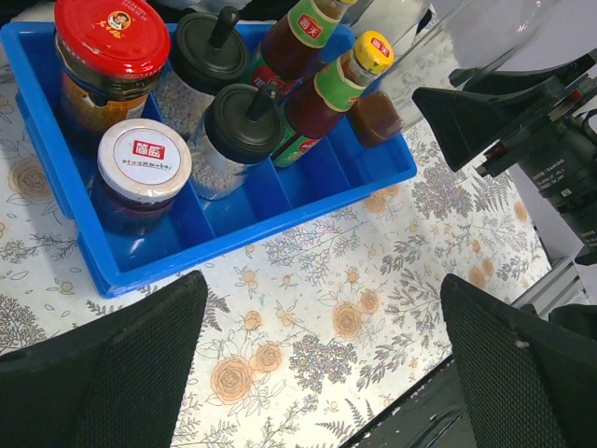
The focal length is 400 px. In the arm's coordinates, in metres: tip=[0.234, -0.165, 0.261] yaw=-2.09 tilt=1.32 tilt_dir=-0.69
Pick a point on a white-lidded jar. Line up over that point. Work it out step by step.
White-lidded jar: pixel (143, 175)
Where the gripper would land: (164, 343)
Gap right in the image ~ -0.053 m
Gap up in the image ~ 0.099 m
Image right, in the arm's axes = (cos(yaw), sin(yaw)) = (cos(-2.09), sin(-2.09)) = (-0.496, -0.868)
Image up, in the arm's axes = (-sin(yaw), cos(yaw)) = (0.868, -0.496)
Move = gap right * image right + gap up * image up = -0.053 * (-0.496, -0.868) + 0.099 * (0.868, -0.496) = (0.112, -0.003) m
Goal = tip + move = (0.234, -0.165) + (0.112, -0.003) = (0.346, -0.168) m
Length of the move = sqrt(0.112**2 + (-0.003)**2) = 0.112 m
Already lined up (within 0.02 m)? 0.112 >= 0.02, so no
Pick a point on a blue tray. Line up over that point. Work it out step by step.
Blue tray: pixel (340, 172)
Where the gripper would land: (164, 343)
Gap right in the image ~ 0.139 m
Gap up in the image ~ 0.183 m
Image right, in the arm's axes = (cos(yaw), sin(yaw)) = (cos(-2.09), sin(-2.09)) = (-0.496, -0.868)
Image up, in the arm's axes = (-sin(yaw), cos(yaw)) = (0.868, -0.496)
Move = gap right * image right + gap up * image up = 0.139 * (-0.496, -0.868) + 0.183 * (0.868, -0.496) = (0.090, -0.211) m
Goal = tip + move = (0.234, -0.165) + (0.090, -0.211) = (0.324, -0.376) m
Length of the move = sqrt(0.090**2 + (-0.211)**2) = 0.229 m
Already lined up (within 0.02 m)? 0.229 >= 0.02, so no
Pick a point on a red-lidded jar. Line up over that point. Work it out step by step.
Red-lidded jar: pixel (112, 33)
Where the gripper would land: (164, 343)
Gap right in the image ~ -0.092 m
Gap up in the image ~ 0.166 m
Image right, in the arm's axes = (cos(yaw), sin(yaw)) = (cos(-2.09), sin(-2.09)) = (-0.496, -0.868)
Image up, in the arm's axes = (-sin(yaw), cos(yaw)) = (0.868, -0.496)
Move = gap right * image right + gap up * image up = -0.092 * (-0.496, -0.868) + 0.166 * (0.868, -0.496) = (0.190, -0.002) m
Goal = tip + move = (0.234, -0.165) + (0.190, -0.002) = (0.424, -0.167) m
Length of the move = sqrt(0.190**2 + (-0.002)**2) = 0.190 m
Already lined up (within 0.02 m)? 0.190 >= 0.02, so no
